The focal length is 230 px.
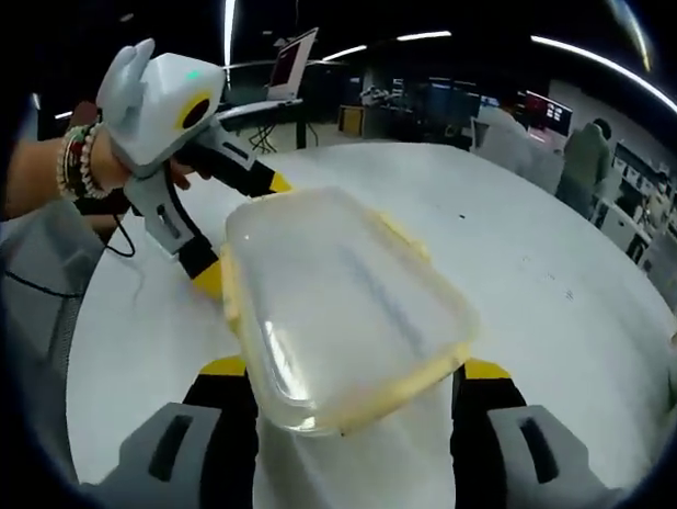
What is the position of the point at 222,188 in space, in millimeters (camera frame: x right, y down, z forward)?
(-231, -132, 409)

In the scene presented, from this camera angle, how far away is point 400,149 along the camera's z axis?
2.254ft

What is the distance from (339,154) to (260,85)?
16.552 feet

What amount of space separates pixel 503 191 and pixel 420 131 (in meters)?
4.855

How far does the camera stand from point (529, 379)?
0.397 ft

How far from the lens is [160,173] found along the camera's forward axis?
0.121 meters

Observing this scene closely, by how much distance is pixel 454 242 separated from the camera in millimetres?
268

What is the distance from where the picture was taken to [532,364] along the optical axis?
13.0cm

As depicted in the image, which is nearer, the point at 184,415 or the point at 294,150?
the point at 184,415

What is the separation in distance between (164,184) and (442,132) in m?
5.222

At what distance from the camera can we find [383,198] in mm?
363

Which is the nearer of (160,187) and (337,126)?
(160,187)

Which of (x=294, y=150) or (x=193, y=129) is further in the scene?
(x=294, y=150)

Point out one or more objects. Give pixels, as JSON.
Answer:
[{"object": "laptop", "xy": [293, 57]}, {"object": "container", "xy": [342, 298]}, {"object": "table", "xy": [561, 276]}]

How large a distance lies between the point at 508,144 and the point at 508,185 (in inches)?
25.19

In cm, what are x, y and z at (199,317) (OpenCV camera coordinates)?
(-12.4, 5.5, 17.4)

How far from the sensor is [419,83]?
3.880 meters

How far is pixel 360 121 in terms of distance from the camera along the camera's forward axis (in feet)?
14.510
